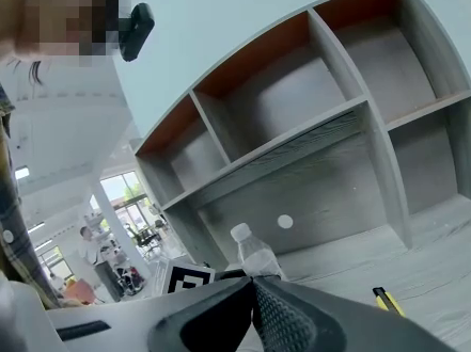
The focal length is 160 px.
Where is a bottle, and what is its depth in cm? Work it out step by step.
Pixel: (257, 259)
Edges: (241, 263), (269, 248)
Size in pixels = sqrt((269 - 241)**2 + (263 - 248)**2) = 32 px
Real size ~ 5.8 cm
Distance from the camera = focal length * real size / size in pixels = 160 * 5.8 / 32 = 29.0 cm
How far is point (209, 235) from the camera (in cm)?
62.0
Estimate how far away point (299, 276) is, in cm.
40.6
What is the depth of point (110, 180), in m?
2.990
